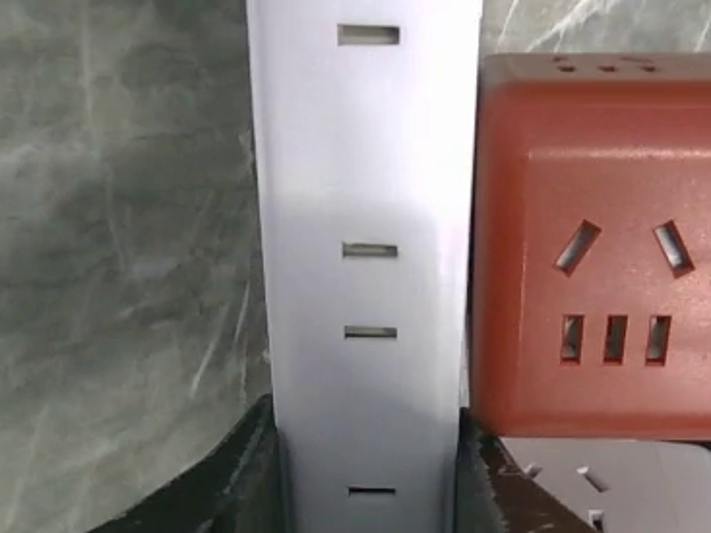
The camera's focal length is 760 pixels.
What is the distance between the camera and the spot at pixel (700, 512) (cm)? 13.9 centimetres
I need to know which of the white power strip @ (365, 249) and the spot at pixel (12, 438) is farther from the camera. the spot at pixel (12, 438)
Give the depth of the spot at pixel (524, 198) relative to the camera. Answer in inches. 4.2 inches
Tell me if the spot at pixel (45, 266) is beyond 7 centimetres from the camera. yep
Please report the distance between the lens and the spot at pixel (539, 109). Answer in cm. 10.5 centimetres
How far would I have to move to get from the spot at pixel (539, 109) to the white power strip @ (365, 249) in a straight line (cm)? 3.1 centimetres
